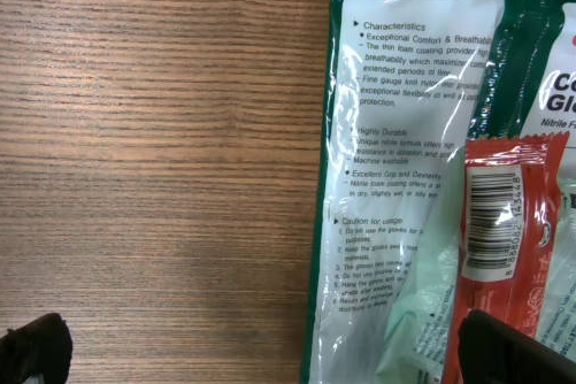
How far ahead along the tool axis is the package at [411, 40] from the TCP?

6.4 cm

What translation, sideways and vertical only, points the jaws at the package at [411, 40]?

4.9 cm to the right, 6.6 cm up

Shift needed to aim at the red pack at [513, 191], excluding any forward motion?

6.7 cm to the right, 3.1 cm up

